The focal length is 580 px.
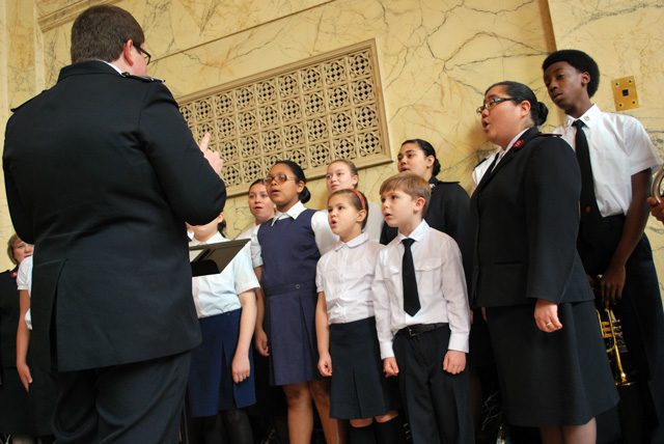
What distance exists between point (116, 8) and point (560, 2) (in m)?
2.73

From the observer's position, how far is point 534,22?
3.54 metres

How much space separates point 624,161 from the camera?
2.55 m

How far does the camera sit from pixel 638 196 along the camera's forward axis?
2.51 m

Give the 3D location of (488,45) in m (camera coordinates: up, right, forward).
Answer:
(1.11, 0.98, 3.64)

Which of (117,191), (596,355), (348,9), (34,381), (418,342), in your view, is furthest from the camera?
(348,9)

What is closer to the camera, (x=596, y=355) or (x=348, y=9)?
(x=596, y=355)

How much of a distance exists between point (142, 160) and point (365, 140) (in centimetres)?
274

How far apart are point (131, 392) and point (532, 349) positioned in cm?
128

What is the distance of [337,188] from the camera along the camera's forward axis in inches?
139

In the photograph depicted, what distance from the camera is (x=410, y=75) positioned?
3.86 meters

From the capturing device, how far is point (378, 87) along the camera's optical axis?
3957mm

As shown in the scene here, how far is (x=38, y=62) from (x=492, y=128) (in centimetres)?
456

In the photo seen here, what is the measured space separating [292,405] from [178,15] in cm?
336

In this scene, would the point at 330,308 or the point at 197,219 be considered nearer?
the point at 197,219

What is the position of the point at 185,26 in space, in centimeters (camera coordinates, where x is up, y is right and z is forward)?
(158, -119, 473)

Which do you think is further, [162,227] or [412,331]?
[412,331]

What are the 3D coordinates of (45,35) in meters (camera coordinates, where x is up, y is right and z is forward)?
(1.71, -2.63, 5.35)

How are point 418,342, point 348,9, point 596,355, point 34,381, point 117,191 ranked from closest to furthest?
1. point 117,191
2. point 596,355
3. point 418,342
4. point 34,381
5. point 348,9

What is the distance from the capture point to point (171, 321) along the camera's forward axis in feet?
4.55

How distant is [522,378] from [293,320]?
1290mm

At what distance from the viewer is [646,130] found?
314 centimetres

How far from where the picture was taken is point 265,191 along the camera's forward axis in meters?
3.71
